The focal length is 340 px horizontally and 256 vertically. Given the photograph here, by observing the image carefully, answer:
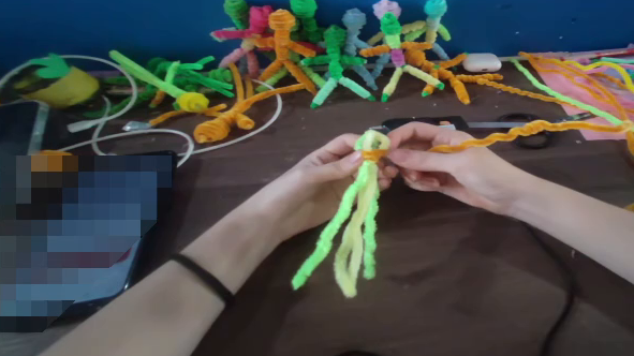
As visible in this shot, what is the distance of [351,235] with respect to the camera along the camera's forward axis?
0.23 meters

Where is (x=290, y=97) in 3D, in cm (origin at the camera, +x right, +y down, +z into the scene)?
(-3.2, -13.1, 42.4)

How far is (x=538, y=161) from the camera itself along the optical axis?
31.6 centimetres

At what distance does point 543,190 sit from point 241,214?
8.53 inches

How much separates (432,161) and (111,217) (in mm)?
276

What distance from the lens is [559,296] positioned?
0.24 m

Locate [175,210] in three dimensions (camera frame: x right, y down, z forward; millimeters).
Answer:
(-113, 31, 349)

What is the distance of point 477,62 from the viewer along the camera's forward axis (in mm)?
398

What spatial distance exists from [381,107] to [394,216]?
0.586 feet

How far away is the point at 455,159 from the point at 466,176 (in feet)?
0.06

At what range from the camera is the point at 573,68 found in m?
0.36

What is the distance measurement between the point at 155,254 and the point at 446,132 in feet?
0.81

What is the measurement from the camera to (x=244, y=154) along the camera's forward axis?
381mm

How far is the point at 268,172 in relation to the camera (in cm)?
36.0

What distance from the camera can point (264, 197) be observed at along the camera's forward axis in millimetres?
279

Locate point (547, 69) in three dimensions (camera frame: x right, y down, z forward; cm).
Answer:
(31.1, -18.7, 38.2)

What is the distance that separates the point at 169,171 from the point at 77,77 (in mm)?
188

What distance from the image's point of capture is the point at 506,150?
0.32 m
